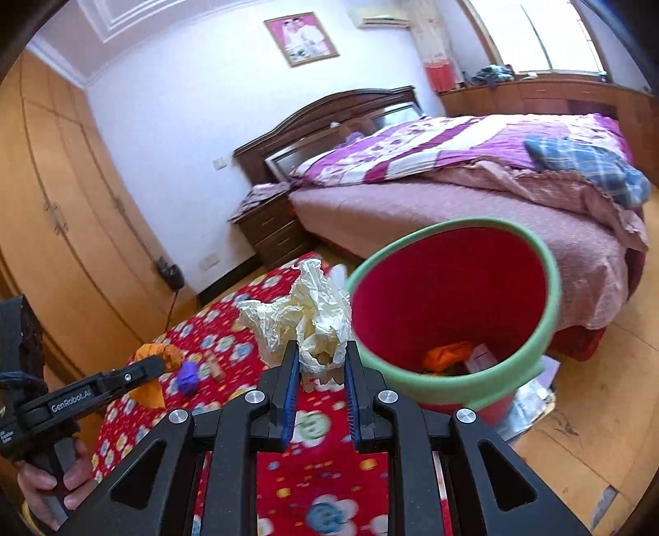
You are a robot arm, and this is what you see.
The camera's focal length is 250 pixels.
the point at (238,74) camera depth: 1.5 m.
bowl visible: False.
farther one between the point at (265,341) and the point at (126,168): The point at (126,168).
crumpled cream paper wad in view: True.
